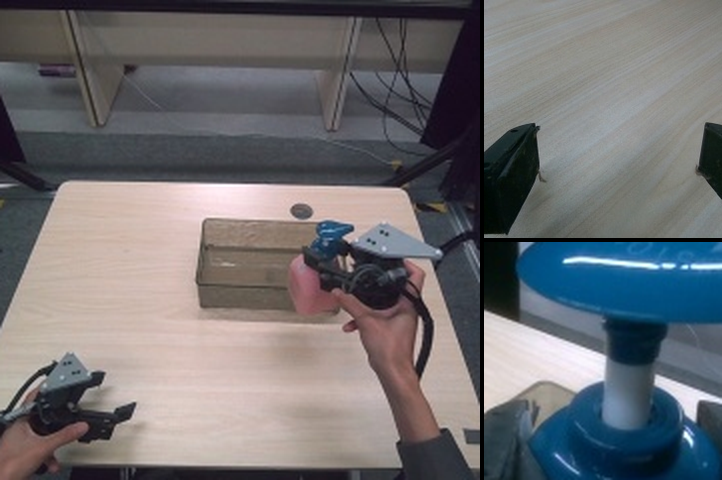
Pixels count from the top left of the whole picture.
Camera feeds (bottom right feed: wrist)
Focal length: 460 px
Input: Estimate how far from the lens the pink pump bottle seen at <619, 468> is. Tell me briefly.
Output: Close to 3.0 inches.
Input: How far away from the viewer does the spot at <691, 333> sit? Tell me briefly.
Output: 84.6 inches, roughly.
Input: How far is the spot at <702, 466> located from the pink pump bottle seen at <619, 468>? Tell me briefly.
Output: roughly 0.6 inches
